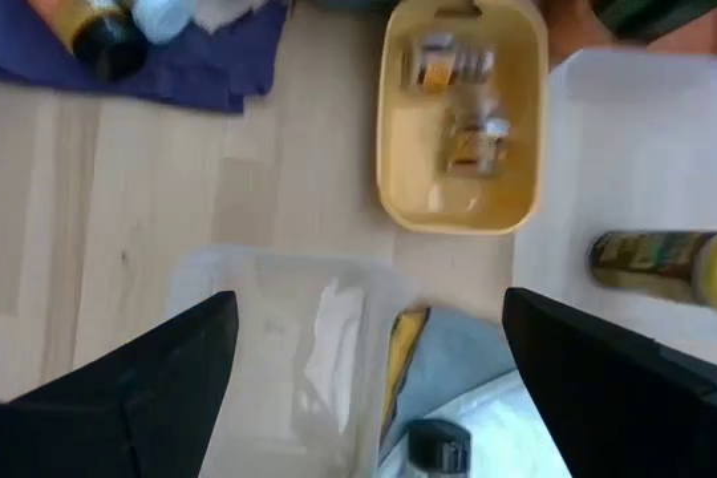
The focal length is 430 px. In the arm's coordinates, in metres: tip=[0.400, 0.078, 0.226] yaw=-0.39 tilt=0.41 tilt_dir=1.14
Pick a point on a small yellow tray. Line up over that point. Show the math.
Small yellow tray: at (436, 203)
Going straight down, the gripper lands at: (335, 279)
Error right in the image ≈ 0.078 m
Error up in the image ≈ 0.059 m
Image right, in the arm's axes = (cos(yaw), sin(yaw)) = (cos(-0.39), sin(-0.39)) = (0.925, -0.380)
Image up, in the arm's axes = (-sin(yaw), cos(yaw)) = (0.380, 0.925)
Move = error right · image right + error up · image up = 0.078 · (0.925, -0.380) + 0.059 · (0.380, 0.925) = (0.095, 0.025) m
Target = tip + move = (0.400, 0.078) + (0.095, 0.025) = (0.495, 0.103) m
Distance to move = √(0.095² + 0.025²) = 0.098 m
Already lined up (within 0.02 m)? 0.098 ≥ 0.02, so no
